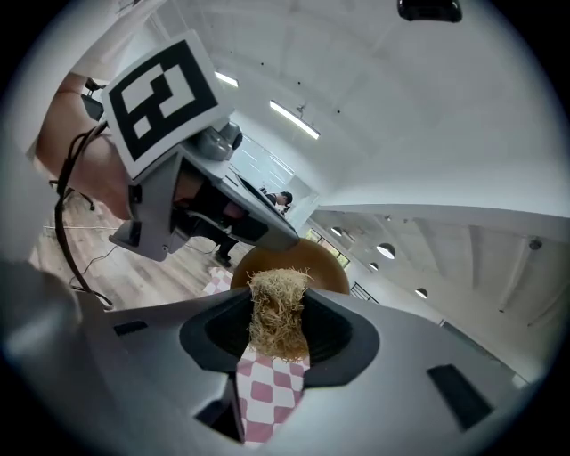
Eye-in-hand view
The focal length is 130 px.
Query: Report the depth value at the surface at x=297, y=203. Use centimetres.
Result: 414.8 centimetres
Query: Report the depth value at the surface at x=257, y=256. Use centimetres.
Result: 14.6 centimetres
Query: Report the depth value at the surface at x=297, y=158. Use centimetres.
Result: 342.0 centimetres
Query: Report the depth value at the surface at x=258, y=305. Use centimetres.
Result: 8.5 centimetres
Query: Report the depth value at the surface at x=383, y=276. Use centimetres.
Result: 535.0 centimetres
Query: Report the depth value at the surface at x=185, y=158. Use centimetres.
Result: 6.1 centimetres
